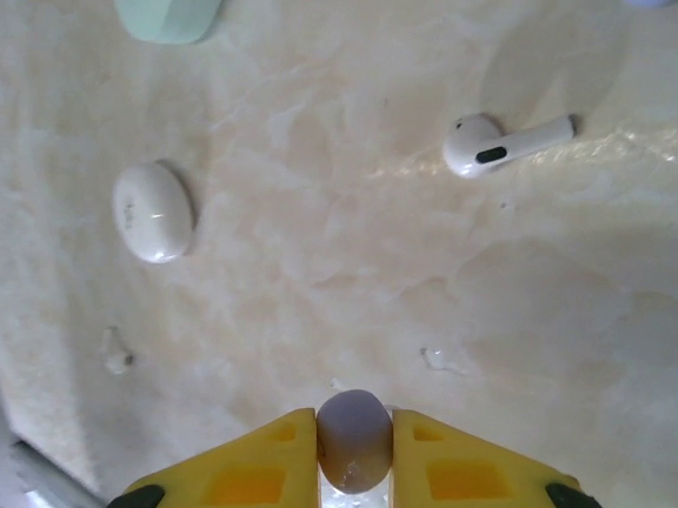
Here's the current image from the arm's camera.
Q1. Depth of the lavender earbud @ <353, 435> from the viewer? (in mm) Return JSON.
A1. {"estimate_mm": 80}

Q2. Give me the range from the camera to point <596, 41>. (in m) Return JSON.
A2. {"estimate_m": 0.107}

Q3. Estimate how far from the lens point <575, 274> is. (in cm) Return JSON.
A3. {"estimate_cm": 12.3}

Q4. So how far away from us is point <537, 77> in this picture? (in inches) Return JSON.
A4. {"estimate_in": 4.6}

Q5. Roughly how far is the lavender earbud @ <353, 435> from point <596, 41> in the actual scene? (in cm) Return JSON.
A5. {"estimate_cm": 10.3}

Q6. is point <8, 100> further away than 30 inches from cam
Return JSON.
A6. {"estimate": false}

